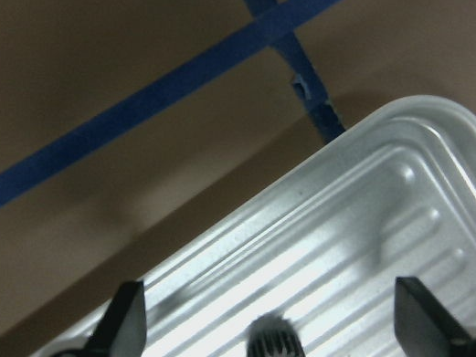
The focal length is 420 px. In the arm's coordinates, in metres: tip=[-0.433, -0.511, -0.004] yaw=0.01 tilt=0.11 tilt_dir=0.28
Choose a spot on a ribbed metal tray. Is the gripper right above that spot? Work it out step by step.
Ribbed metal tray: at (414, 193)
Where the gripper would land: (267, 291)
Gap right in the image ≈ 0.054 m
Gap up in the image ≈ 0.036 m
Image right, in the arm's axes = (cos(yaw), sin(yaw)) = (cos(0.01), sin(0.01)) = (1.000, 0.010)
Image up, in the arm's axes = (-sin(yaw), cos(yaw)) = (-0.010, 1.000)
Move = gap right × image right + gap up × image up = 0.054 × (1.000, 0.010) + 0.036 × (-0.010, 1.000) = (0.054, 0.037) m
New position = tip + move = (-0.433, -0.511) + (0.054, 0.037) = (-0.379, -0.474) m
Distance to move = √(0.054² + 0.037²) = 0.065 m
Lined up (within 0.02 m)? 0.065 ≥ 0.02, so no
